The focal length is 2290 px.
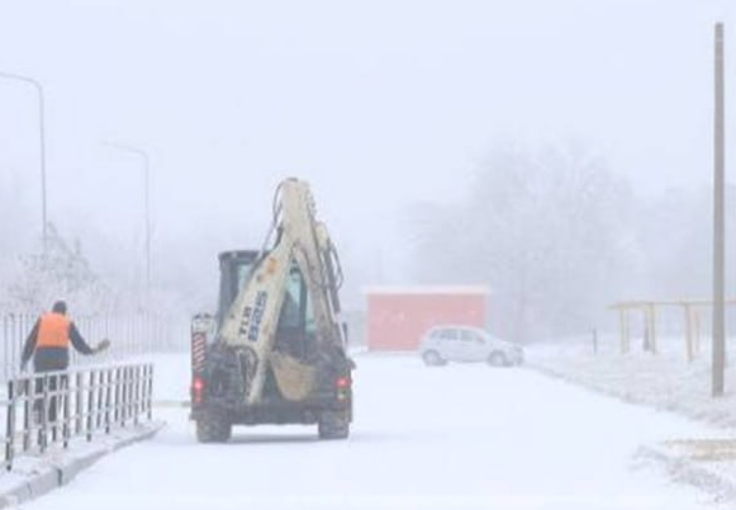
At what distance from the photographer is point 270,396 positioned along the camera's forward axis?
101 feet

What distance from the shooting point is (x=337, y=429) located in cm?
3088

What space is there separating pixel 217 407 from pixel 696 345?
128ft

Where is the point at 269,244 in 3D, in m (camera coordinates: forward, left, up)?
(32.77, 1.41, 0.15)

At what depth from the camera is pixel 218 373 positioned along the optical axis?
30487 mm

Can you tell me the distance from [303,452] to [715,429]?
248 inches

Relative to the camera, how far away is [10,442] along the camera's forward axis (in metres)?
22.2

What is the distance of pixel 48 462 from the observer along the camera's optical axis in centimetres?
2323

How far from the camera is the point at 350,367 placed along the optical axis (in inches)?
1219

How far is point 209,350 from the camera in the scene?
30702mm

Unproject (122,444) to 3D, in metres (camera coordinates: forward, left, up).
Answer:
(29.40, 3.13, -2.42)

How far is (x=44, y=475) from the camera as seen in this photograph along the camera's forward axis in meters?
21.7

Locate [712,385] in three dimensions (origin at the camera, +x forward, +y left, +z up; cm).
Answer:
(4241, -643, -243)

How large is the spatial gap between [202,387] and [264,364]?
89 cm

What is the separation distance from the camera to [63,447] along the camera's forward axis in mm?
25965
